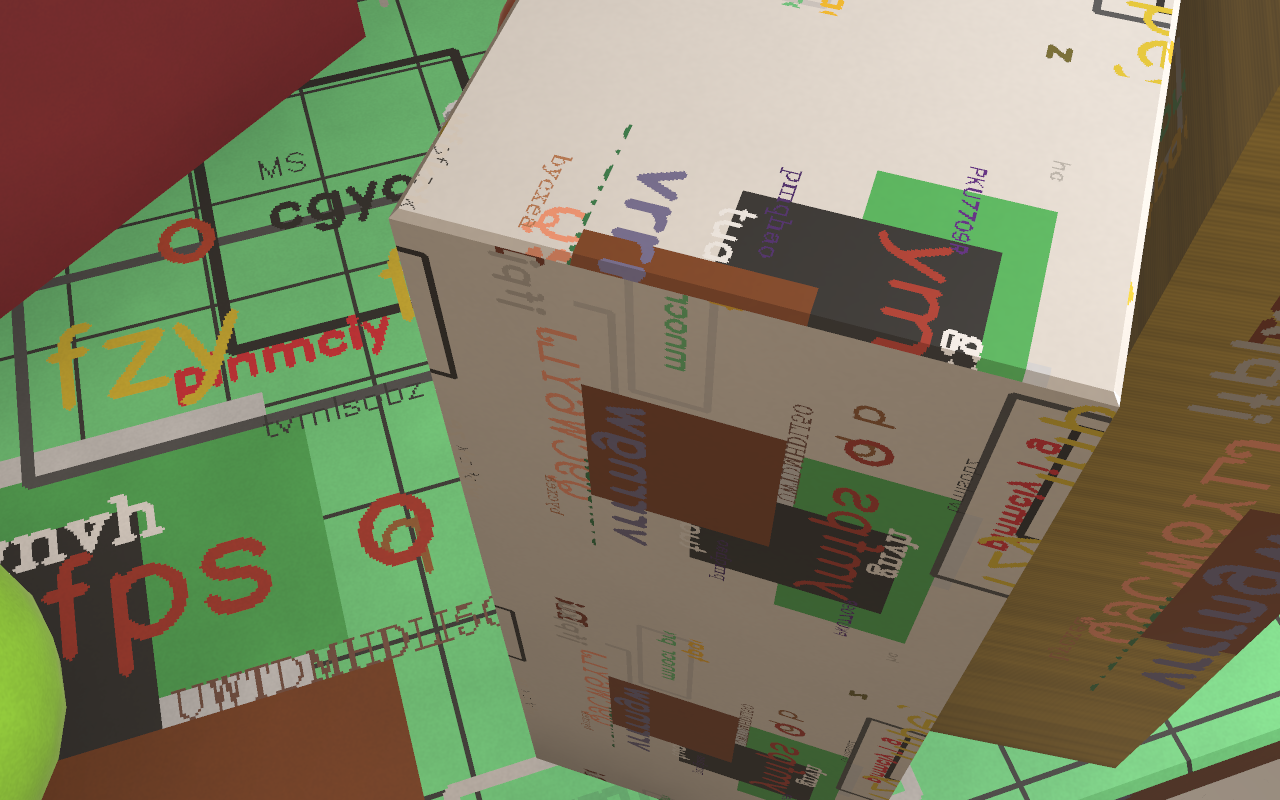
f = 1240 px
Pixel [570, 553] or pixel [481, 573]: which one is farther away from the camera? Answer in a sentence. I'd go with pixel [481, 573].
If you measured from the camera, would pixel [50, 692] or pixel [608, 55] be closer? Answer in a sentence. It looks like pixel [608, 55] is nearer.
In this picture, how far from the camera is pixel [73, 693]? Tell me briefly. Looks like 26.4 cm.
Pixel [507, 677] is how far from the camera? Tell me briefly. Approximately 26.5 cm.
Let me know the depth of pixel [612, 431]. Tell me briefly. About 13.3 cm from the camera.
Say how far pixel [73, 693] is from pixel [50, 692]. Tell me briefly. Around 4.0 cm.
